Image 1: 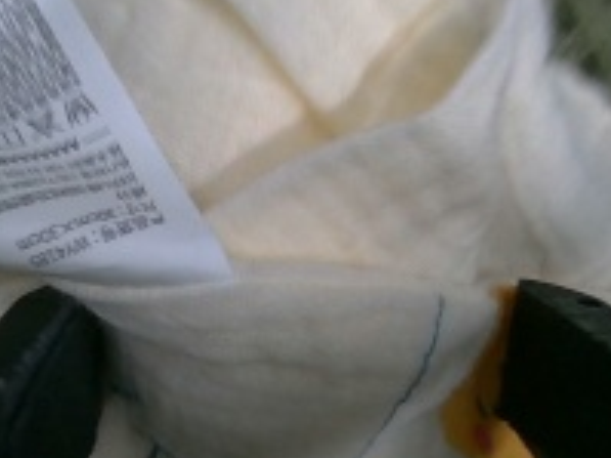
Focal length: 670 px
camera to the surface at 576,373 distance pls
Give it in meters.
about 0.083m
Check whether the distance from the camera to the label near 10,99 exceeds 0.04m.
yes
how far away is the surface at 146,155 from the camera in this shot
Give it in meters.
about 0.088m
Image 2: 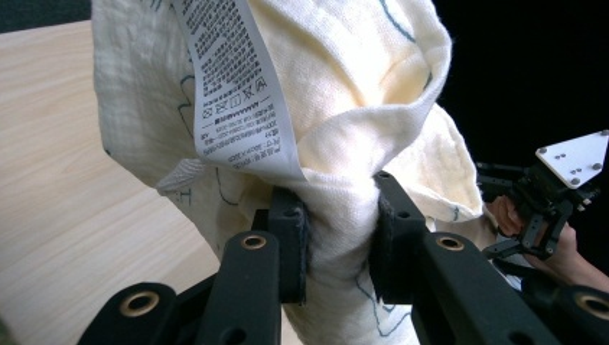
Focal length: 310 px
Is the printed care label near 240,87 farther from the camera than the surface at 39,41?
no
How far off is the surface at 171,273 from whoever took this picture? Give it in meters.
about 0.265m
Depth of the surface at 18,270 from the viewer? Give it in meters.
about 0.226m
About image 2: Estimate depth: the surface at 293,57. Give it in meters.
about 0.089m
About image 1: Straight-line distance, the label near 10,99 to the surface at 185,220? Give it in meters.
about 0.029m
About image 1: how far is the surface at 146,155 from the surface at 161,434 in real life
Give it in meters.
about 0.039m
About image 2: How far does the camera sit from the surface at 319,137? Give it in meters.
about 0.086m
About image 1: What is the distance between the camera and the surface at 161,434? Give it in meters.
about 0.091m
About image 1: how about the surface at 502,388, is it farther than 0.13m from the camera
no
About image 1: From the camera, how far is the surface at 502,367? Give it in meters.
about 0.096m
